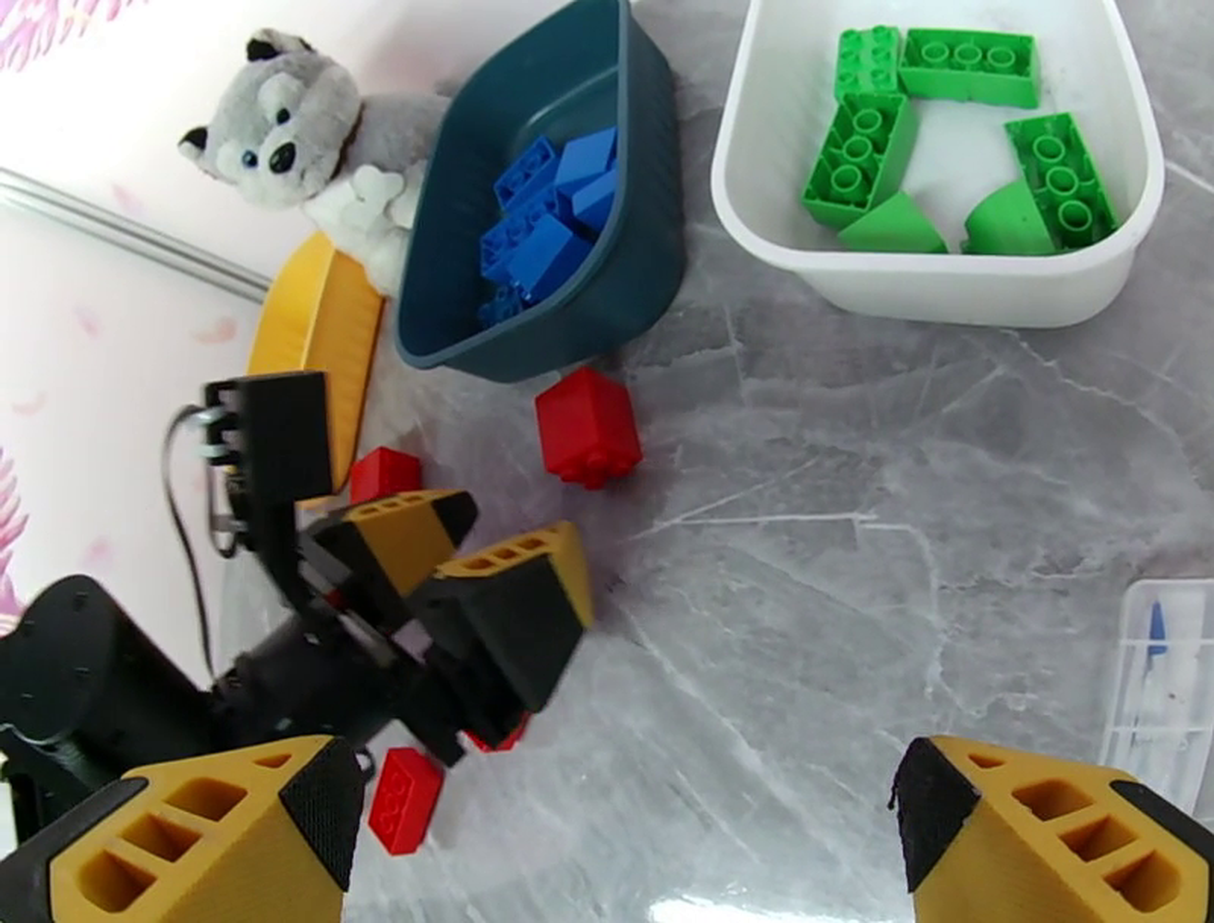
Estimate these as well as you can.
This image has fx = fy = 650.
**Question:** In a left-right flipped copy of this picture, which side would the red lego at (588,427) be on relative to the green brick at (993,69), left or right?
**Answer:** Right.

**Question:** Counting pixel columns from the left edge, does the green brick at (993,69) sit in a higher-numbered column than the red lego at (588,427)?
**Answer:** Yes.

